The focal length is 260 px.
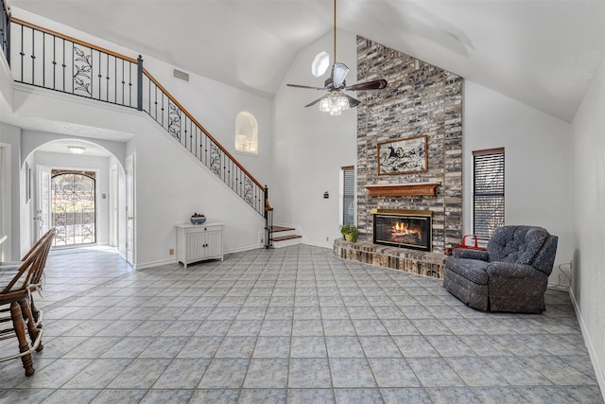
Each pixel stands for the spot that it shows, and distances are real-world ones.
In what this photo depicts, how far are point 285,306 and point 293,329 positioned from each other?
24.2 inches

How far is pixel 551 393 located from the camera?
183cm

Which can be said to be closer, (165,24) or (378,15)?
(378,15)

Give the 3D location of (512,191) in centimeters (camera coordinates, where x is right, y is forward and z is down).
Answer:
(341, 421, -17)

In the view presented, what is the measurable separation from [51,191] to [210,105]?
465cm

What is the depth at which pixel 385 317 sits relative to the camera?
3004mm

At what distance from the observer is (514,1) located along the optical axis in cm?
202

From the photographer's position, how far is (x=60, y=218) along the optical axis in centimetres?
696

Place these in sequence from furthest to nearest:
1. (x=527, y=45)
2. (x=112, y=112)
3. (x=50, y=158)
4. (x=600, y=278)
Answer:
(x=50, y=158), (x=112, y=112), (x=527, y=45), (x=600, y=278)

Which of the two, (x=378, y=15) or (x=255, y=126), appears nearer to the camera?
(x=378, y=15)

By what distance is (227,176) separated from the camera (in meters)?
7.66

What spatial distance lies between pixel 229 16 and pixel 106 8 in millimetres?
2486

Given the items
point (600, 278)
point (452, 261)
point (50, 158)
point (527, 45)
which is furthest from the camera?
point (50, 158)

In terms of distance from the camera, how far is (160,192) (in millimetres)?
5145

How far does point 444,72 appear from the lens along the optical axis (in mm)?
4922

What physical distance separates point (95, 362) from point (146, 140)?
3.93m

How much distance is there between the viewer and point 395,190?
18.2 ft

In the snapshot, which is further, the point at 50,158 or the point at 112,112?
the point at 50,158

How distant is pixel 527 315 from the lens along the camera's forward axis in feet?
10.1

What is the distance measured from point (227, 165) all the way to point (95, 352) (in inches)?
231

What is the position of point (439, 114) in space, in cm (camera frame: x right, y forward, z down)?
(266, 504, -169)

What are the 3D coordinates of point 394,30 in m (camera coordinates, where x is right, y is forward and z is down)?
(1.58, 4.43, -2.92)

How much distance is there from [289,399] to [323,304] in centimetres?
166
